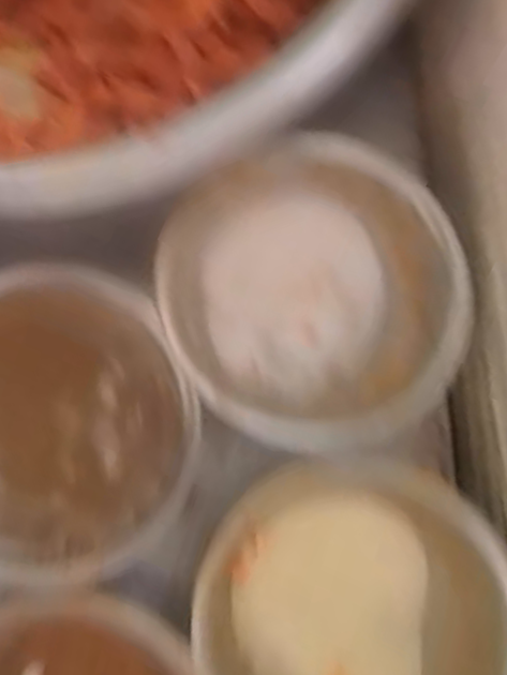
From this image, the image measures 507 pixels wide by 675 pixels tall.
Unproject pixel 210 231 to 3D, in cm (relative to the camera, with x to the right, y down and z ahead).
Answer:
(-2.9, -6.9, 52.7)

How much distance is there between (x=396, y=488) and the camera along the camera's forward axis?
20.18 inches

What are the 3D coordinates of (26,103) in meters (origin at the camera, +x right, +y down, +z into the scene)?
(-0.178, -0.184, 0.614)

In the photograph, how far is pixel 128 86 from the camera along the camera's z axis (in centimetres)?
57.1

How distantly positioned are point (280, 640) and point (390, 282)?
0.800ft

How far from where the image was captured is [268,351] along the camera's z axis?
580 millimetres

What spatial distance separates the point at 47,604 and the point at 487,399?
284 millimetres

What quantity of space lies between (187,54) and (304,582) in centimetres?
36.0

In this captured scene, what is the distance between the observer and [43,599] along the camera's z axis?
1.549ft

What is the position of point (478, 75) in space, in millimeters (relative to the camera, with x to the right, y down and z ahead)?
(140, -166, 529)

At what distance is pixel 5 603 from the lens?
47.7 cm

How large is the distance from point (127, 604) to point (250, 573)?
0.313 ft

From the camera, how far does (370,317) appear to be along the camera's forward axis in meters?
0.58

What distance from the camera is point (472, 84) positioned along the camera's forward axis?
53.9cm

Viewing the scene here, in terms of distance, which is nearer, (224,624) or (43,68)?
(224,624)

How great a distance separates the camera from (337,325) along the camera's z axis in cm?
58.0

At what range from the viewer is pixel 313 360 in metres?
0.58

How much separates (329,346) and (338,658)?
19.9 centimetres

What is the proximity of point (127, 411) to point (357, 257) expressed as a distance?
0.19 meters
